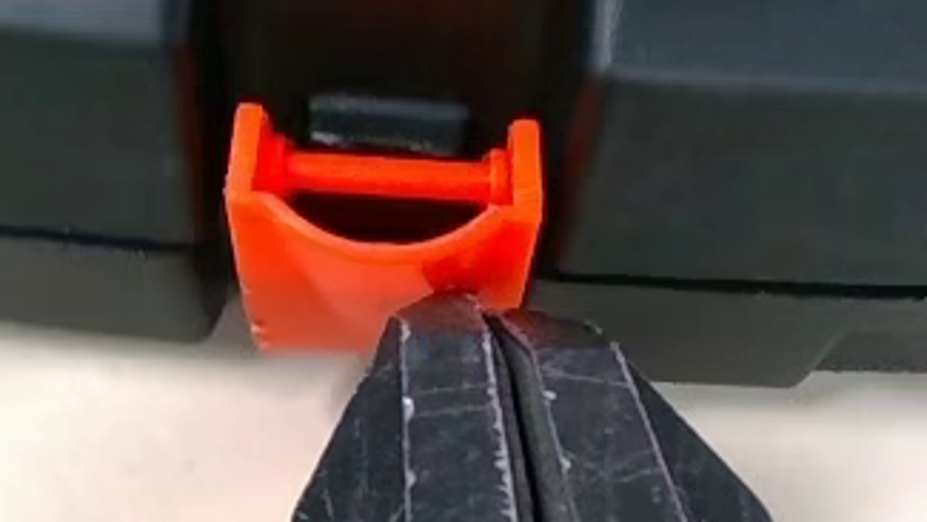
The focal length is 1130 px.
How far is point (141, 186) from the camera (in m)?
0.106
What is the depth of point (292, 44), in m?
0.100
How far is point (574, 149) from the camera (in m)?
0.099
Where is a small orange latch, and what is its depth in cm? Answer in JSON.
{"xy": [318, 286], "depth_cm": 10.2}
